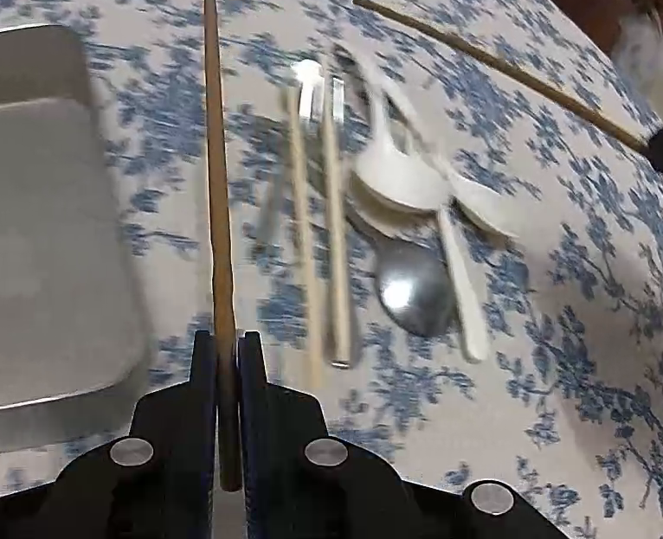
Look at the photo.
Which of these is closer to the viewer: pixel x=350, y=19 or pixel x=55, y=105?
Pixel x=55, y=105
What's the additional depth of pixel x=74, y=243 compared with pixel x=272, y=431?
14.2 cm
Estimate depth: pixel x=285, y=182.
28.8 cm
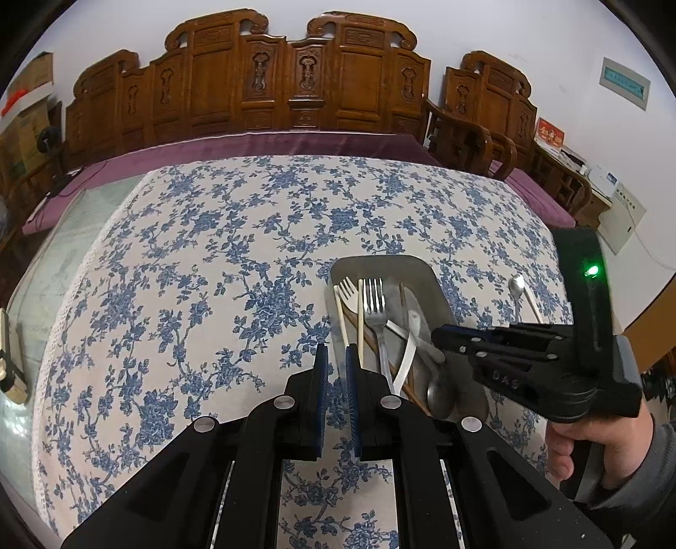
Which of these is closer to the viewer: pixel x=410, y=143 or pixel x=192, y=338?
Pixel x=192, y=338
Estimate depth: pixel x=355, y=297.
30.1 cm
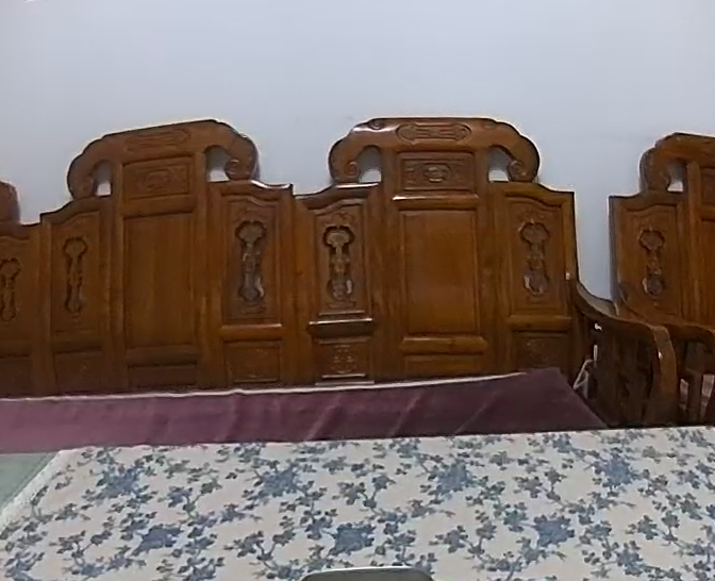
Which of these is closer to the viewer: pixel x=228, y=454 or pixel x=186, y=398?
Pixel x=228, y=454
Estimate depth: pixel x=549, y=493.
77.0 cm
